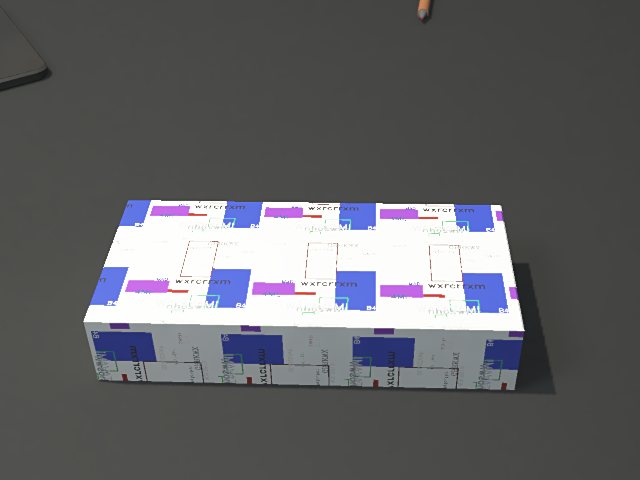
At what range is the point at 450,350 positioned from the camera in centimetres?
36.6

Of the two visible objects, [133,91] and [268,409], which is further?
[133,91]

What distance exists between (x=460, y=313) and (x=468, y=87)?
0.26 m

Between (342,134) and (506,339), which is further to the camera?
(342,134)

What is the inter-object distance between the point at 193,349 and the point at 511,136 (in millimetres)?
258

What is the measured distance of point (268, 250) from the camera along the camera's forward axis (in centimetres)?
39.9

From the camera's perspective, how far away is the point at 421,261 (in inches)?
15.39

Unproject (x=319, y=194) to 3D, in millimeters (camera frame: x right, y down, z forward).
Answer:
(0, -25, 494)

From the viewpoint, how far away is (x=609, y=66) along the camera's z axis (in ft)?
1.98

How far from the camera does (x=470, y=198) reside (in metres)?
0.49

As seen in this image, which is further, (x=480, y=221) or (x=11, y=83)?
(x=11, y=83)

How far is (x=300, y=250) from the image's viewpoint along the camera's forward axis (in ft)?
1.31

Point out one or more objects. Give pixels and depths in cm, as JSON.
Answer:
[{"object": "box", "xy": [308, 295], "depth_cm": 37.5}]

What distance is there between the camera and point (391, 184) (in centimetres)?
50.0

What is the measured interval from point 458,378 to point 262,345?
0.08 meters

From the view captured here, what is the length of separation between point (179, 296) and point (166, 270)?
0.02 m

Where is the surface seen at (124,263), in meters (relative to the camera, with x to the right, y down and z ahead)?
(-0.086, 0.010, 0.394)

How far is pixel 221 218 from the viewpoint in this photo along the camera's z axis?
41.8cm
